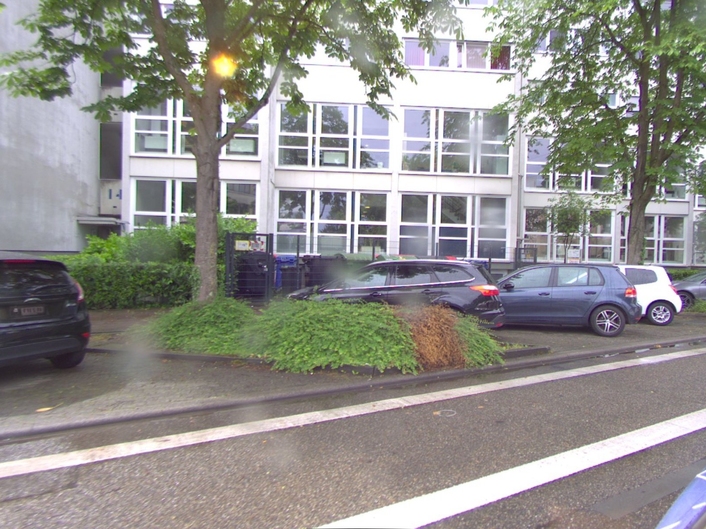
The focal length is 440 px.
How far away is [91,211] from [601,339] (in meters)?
18.4

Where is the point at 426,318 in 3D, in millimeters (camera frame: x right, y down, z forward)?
(1084, 757, 6410)

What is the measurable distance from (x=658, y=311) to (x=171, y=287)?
12.2 meters

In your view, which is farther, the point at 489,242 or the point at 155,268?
the point at 489,242

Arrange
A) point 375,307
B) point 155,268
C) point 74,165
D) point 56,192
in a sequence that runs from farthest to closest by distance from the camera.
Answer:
1. point 74,165
2. point 56,192
3. point 155,268
4. point 375,307

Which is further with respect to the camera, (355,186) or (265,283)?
(355,186)

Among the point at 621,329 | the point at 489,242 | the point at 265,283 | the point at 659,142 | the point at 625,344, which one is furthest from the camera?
the point at 489,242

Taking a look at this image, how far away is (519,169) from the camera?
23.6 metres

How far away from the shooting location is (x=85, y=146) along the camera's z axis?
17420 mm

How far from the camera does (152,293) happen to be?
426 inches

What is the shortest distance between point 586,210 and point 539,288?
1721cm

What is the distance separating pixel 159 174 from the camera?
1751 cm

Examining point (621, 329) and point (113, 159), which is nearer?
point (621, 329)

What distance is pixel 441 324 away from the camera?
6.45 meters

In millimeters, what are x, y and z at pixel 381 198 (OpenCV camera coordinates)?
(1425, -3151, 21563)

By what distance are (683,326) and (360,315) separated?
8737 mm

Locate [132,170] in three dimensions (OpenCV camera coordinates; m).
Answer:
(-8.75, -3.57, 17.44)

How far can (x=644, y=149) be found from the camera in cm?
1332

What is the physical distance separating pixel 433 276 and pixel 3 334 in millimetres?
6128

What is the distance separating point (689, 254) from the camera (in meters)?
25.6

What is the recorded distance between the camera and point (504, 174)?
19.6m

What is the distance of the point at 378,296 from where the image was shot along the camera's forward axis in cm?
805

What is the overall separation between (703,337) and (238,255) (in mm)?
12154
